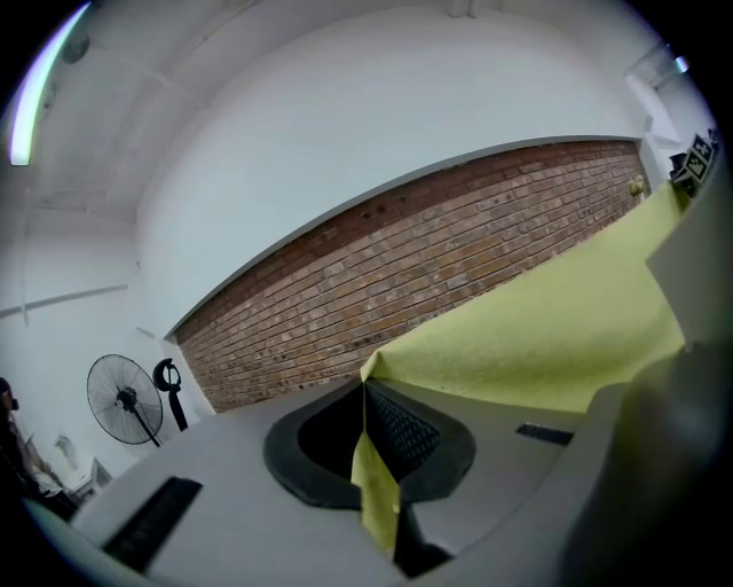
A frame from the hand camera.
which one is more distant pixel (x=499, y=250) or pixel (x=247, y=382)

pixel (x=247, y=382)

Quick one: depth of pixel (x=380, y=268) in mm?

839

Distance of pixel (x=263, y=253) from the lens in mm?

805

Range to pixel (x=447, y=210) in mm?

737

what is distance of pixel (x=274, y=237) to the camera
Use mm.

753

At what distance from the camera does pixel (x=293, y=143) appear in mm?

650

